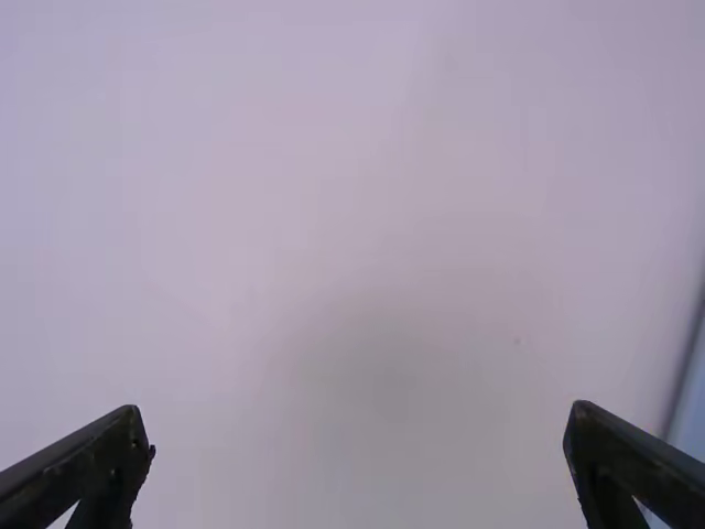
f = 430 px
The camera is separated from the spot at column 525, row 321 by 241 mm.
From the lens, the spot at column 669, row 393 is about 240 mm away.
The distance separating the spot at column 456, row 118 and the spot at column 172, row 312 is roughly 194 mm.
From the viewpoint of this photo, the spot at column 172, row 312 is 238 mm away.
